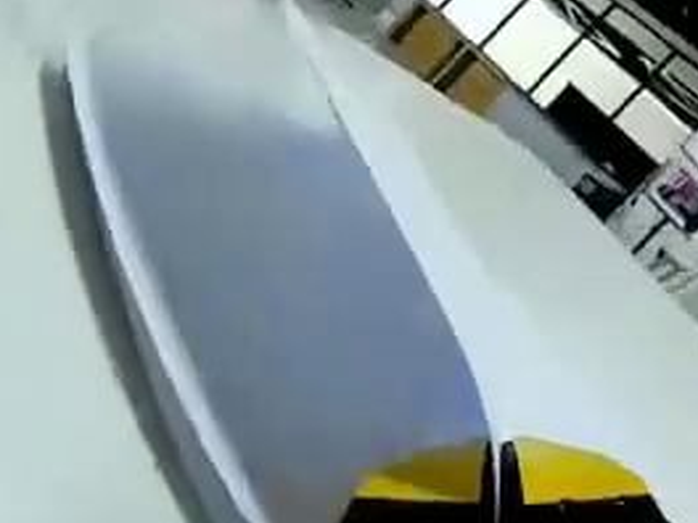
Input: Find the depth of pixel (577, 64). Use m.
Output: 5.061 m
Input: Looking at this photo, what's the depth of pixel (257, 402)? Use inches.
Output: 5.5 in
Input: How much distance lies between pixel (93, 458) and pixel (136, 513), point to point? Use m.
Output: 0.015 m
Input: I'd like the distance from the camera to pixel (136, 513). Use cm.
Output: 10.8 cm
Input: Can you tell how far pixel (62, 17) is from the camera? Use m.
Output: 0.224 m
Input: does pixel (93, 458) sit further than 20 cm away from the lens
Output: no
